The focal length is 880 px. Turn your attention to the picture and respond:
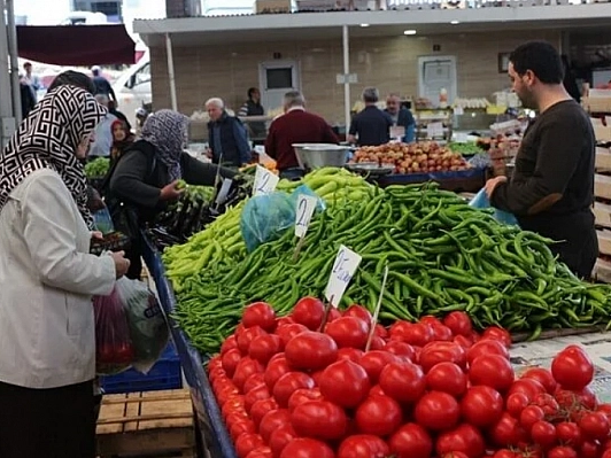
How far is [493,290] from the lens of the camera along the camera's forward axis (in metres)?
2.82

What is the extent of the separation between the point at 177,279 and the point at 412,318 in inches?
62.7

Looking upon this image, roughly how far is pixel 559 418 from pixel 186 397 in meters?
2.66

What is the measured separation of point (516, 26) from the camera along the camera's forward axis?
16450 mm

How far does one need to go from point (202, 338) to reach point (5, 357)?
27.9 inches

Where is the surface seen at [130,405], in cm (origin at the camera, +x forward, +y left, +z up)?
(397, 79, -80)

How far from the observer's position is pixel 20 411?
3.12 m

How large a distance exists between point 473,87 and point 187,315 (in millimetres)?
14987

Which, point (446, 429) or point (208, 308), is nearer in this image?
point (446, 429)

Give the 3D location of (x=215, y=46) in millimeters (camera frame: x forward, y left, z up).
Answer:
(16342, 1673, 3388)

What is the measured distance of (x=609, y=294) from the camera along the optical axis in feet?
9.77

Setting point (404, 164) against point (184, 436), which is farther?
point (404, 164)

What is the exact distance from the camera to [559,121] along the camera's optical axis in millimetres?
3838

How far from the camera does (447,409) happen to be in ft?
5.69

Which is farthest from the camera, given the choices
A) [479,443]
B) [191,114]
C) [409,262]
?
[191,114]

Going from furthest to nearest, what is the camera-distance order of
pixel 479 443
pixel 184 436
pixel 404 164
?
pixel 404 164, pixel 184 436, pixel 479 443

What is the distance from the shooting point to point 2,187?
3.00 m

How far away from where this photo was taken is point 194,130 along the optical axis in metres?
15.5

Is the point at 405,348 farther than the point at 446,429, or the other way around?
the point at 405,348

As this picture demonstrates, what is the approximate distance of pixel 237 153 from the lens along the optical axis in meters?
11.3

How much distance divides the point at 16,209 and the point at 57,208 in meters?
0.14

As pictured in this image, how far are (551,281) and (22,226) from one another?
1.80 metres

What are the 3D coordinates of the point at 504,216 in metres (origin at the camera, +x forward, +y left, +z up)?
(4.34, -0.97, 0.06)
